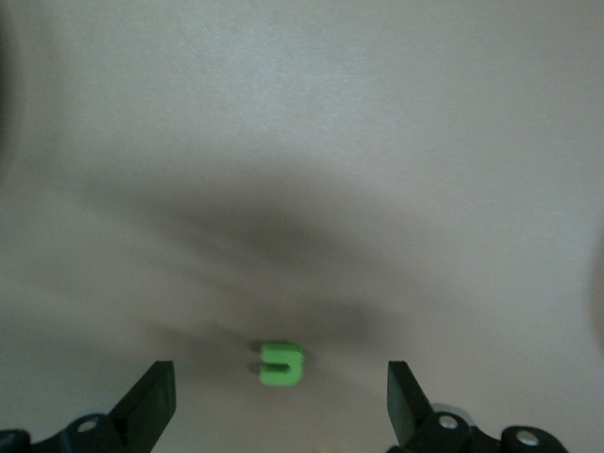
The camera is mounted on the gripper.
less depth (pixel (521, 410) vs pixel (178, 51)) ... pixel (178, 51)
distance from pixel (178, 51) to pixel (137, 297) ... 13.1 cm
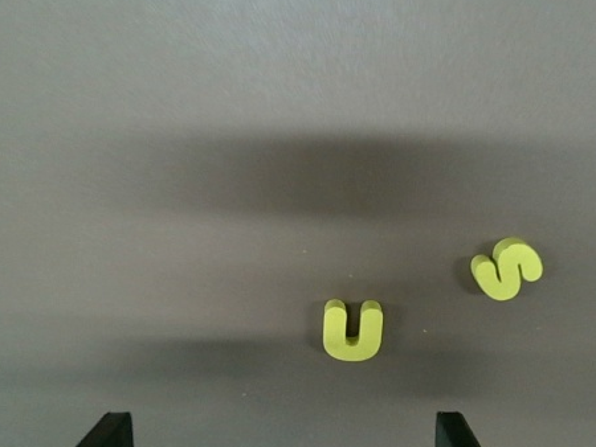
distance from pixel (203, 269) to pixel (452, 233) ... 9.9 cm
